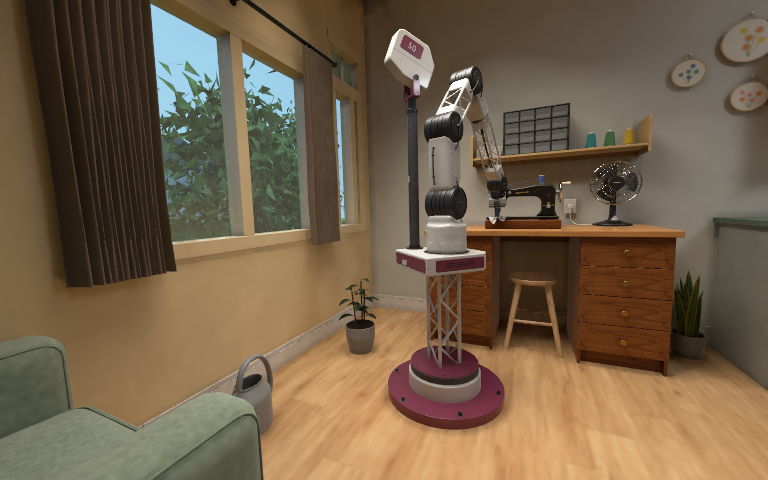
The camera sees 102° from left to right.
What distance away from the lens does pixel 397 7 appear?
2563 millimetres

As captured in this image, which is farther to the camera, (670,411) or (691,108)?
(691,108)

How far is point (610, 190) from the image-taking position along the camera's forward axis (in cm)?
193.3

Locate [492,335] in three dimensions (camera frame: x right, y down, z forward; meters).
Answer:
(0.693, 0.610, 1.991)

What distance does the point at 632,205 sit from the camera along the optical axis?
6.707 feet

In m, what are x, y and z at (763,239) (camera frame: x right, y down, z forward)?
(1.833, -0.002, 1.505)

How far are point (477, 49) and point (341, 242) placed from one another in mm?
1784

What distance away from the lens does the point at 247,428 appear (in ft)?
1.632

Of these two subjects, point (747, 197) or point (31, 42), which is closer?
point (31, 42)

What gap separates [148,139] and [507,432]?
1747 millimetres

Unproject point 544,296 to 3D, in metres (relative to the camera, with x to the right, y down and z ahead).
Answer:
(1.194, 0.420, 2.318)

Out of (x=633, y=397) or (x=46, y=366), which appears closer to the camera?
(x=46, y=366)

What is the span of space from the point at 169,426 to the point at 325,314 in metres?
1.818

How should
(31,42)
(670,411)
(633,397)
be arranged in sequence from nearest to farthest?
(31,42) < (670,411) < (633,397)

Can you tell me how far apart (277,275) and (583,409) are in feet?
5.421

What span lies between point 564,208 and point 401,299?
1.478 meters

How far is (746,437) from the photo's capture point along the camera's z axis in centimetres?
118.6

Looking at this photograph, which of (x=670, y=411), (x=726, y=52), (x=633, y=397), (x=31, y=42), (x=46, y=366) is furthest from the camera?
(x=726, y=52)

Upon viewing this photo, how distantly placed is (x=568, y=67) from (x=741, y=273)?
5.137ft

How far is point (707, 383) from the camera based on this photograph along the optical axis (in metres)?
1.543

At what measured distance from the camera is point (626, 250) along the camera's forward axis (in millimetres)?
1588

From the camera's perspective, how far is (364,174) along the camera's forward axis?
2748 millimetres

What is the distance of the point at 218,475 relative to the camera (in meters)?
0.444
